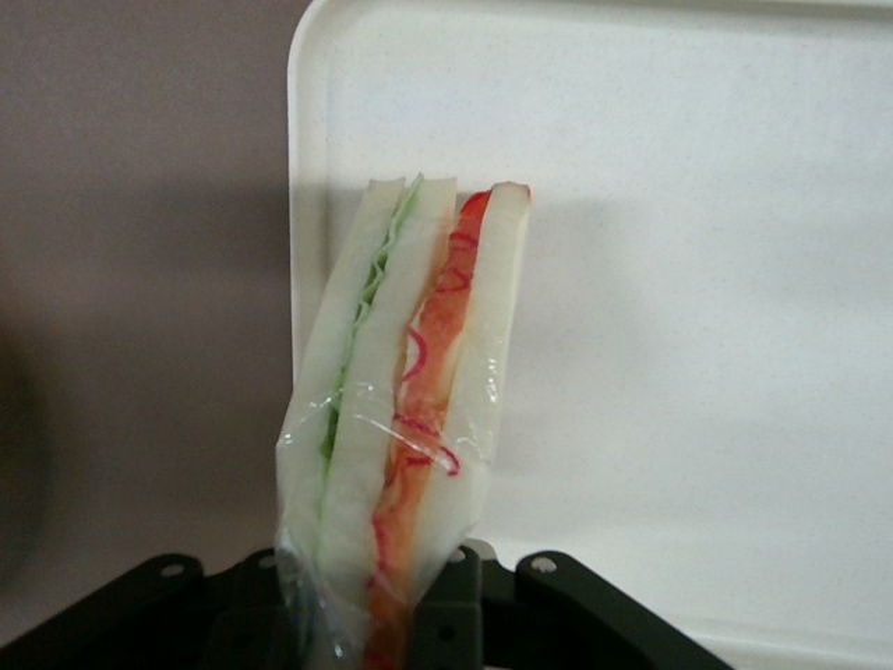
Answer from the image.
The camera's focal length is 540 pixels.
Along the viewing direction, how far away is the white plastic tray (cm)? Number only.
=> 22.1
